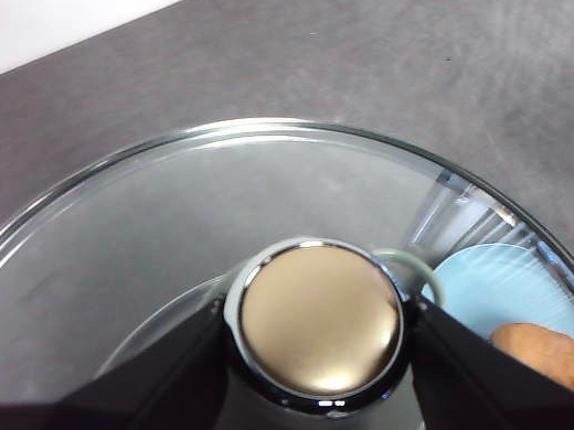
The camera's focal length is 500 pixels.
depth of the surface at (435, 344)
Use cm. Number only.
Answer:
10.0
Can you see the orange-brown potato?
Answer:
Yes
